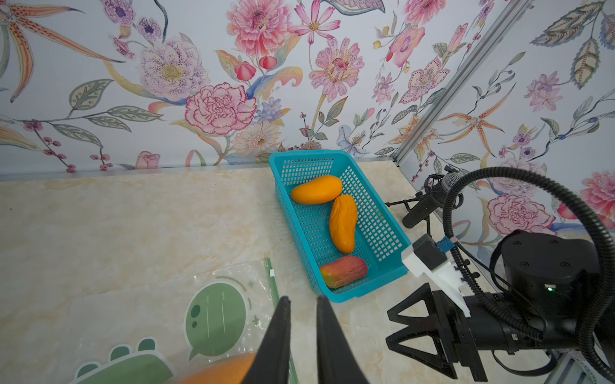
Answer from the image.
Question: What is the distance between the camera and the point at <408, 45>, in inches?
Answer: 22.9 in.

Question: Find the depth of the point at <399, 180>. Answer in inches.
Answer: 33.2 in from the camera.

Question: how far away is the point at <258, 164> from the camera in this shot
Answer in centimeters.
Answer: The point at <258, 164> sits about 66.3 cm away.

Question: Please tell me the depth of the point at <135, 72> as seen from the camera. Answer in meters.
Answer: Depth: 0.385 m.

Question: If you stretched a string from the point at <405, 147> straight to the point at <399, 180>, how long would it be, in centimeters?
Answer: roughly 18.3 cm

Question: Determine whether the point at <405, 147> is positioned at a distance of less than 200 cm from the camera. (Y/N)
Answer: Y

